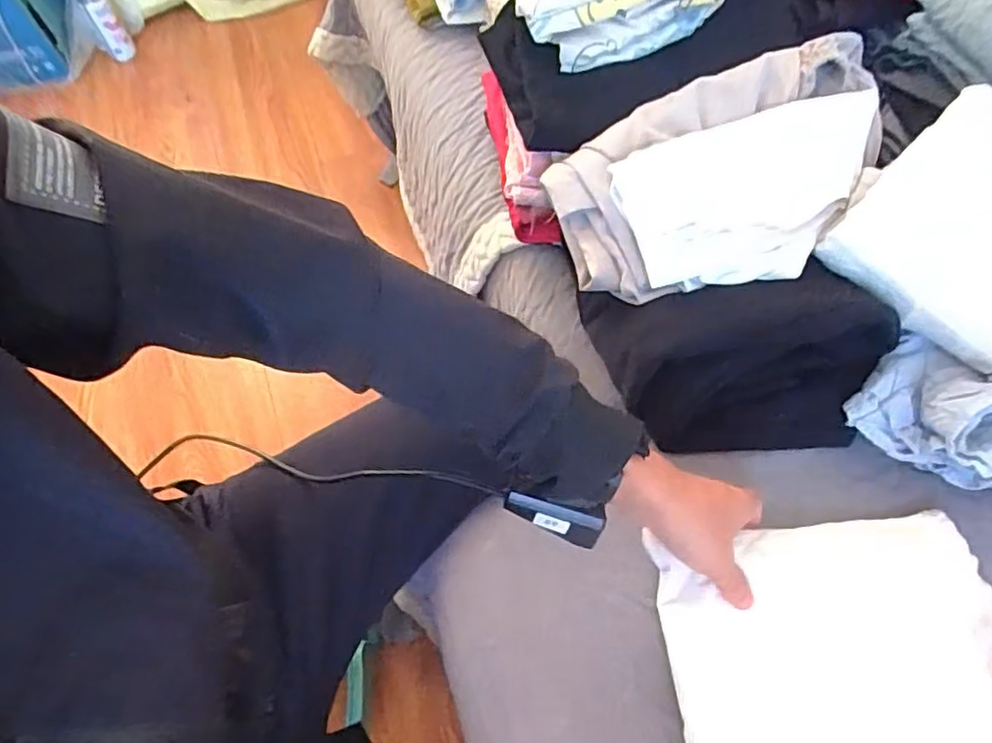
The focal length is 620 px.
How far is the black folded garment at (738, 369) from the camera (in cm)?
51.3
